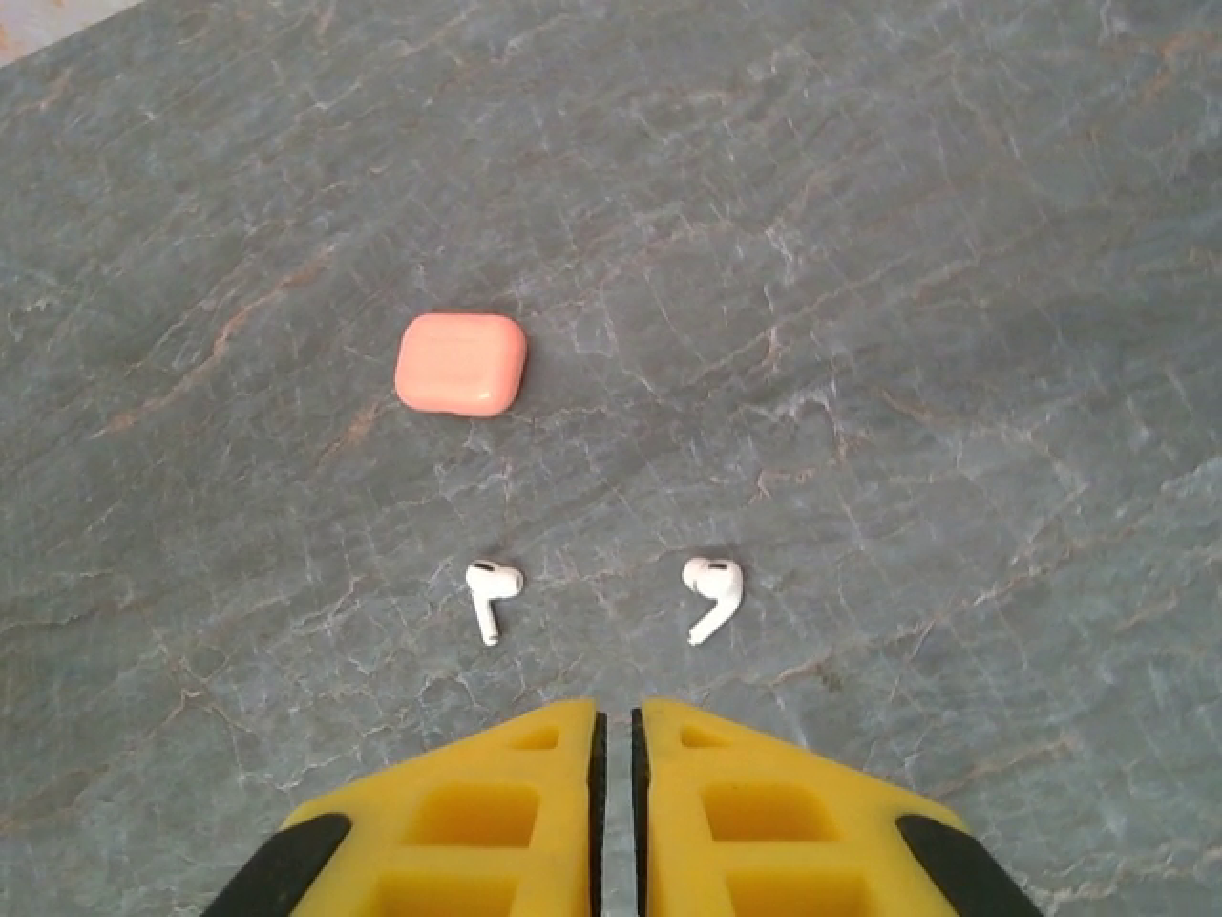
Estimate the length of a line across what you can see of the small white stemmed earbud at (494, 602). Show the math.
Real size: about 3.3 cm
Edges: (494, 562), (494, 644)
Size in the image = 644 - 562 = 82 px
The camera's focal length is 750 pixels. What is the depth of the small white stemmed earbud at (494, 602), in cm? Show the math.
Distance from the camera = focal length * real size / size in the image = 750 * 3.3 / 82 = 30.2 cm
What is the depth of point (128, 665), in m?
0.369
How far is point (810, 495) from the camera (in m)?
0.274
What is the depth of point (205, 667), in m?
0.352
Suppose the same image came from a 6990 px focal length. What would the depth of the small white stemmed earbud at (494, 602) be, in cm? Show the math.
Distance from the camera = focal length * real size / size in the image = 6990 * 3.3 / 82 = 281.3 cm
